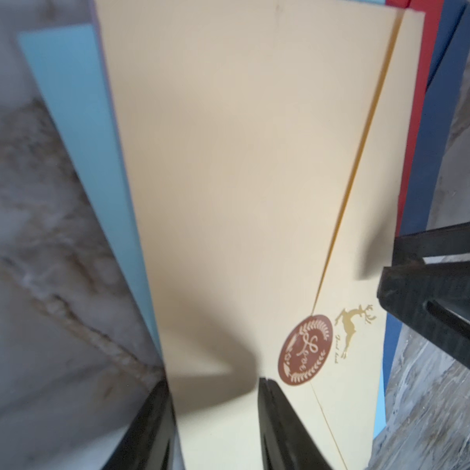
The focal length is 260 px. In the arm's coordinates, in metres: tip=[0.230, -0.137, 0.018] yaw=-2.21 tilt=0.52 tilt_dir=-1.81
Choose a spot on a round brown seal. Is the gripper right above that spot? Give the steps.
Round brown seal: pixel (307, 349)
Where the gripper would land: (218, 392)
Gap right in the picture ≈ 0.036 m
Gap up in the picture ≈ 0.009 m
Picture right, in the arm's axes = (cos(yaw), sin(yaw)) = (cos(-2.21), sin(-2.21)) = (-0.597, -0.803)
Picture up, in the arm's axes = (-sin(yaw), cos(yaw)) = (0.803, -0.597)
Move = gap right * picture right + gap up * picture up = 0.036 * (-0.597, -0.803) + 0.009 * (0.803, -0.597) = (-0.014, -0.034) m
Goal = tip + move = (0.230, -0.137) + (-0.014, -0.034) = (0.216, -0.171) m
Length of the move = sqrt((-0.014)^2 + (-0.034)^2) = 0.037 m
Lined up (within 0.02 m)? 0.037 >= 0.02, so no
